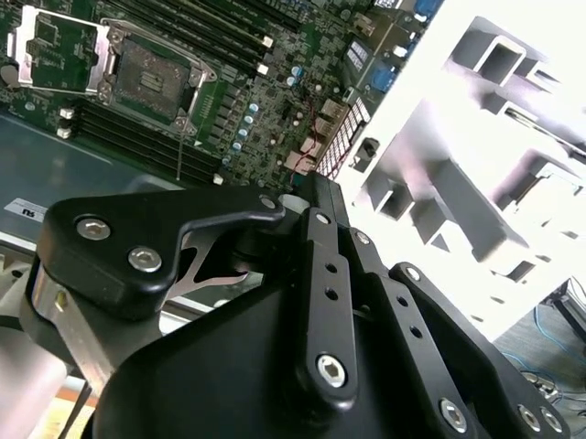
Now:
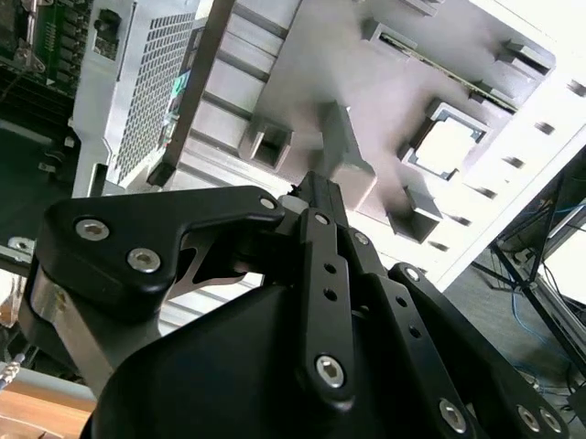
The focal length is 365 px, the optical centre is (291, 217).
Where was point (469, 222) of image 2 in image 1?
[549, 259]
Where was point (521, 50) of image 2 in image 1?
out of view
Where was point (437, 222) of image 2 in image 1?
[533, 265]
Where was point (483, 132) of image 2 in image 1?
[581, 187]
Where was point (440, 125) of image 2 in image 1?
[544, 182]
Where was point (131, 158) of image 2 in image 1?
hidden
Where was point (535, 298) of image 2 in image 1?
[565, 310]
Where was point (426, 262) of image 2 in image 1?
[506, 294]
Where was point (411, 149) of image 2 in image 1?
[513, 201]
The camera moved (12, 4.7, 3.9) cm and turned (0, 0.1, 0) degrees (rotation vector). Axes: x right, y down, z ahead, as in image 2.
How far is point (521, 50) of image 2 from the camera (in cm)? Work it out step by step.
In image 1: out of view, so can't triangulate
Estimated depth ≈ 28.1 cm
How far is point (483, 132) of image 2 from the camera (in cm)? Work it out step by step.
In image 1: (581, 187)
Lens distortion: small
Without the rotation = (581, 187) rotated by (0, -0.1, 0) degrees = (580, 187)
Parallax in x = 580 - 483 = 97 px
Pixels from centre = 580 - 291 = 289 px
Depth = (focal length × move right - pixels from centre × move ahead) / parallax = (365 × 12 - 289 × 3.9) / 97 = (4380 - 1127.1) / 97 = 3252.9 / 97 = 33.5 cm
